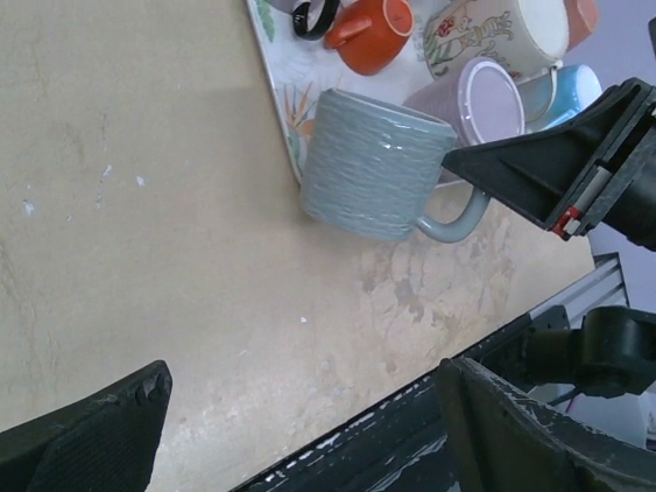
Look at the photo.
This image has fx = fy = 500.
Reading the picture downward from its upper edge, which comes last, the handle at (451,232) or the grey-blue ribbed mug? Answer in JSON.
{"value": "the handle"}
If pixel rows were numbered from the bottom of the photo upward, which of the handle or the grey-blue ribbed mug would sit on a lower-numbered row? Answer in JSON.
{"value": "the handle"}
